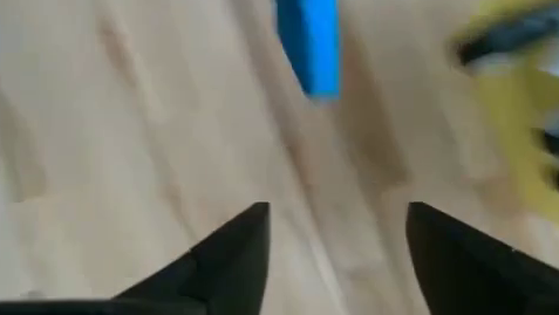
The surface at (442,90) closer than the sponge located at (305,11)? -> No.
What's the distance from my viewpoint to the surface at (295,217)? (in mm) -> 303 mm.
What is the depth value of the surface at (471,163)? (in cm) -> 29.3 cm.
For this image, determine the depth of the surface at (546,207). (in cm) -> 28.1 cm.
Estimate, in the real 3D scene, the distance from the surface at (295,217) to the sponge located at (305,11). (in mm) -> 200 mm.
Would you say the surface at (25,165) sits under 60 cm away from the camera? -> Yes.
